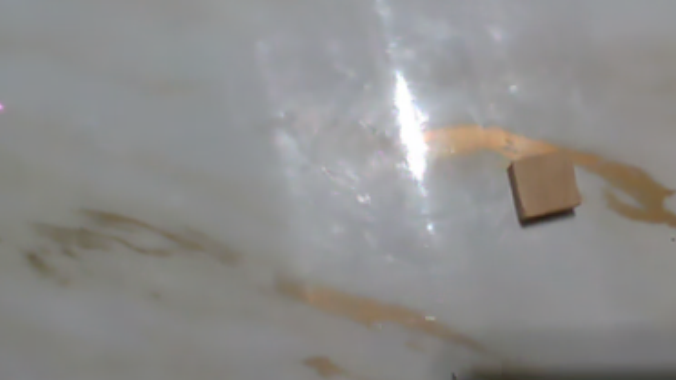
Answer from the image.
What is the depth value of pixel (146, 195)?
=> 30.6 cm
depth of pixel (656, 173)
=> 28.4 cm
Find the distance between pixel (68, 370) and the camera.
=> 30.5 cm
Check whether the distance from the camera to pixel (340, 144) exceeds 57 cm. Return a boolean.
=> False
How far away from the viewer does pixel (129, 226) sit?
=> 30.6 cm
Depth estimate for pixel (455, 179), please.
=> 29.3 cm
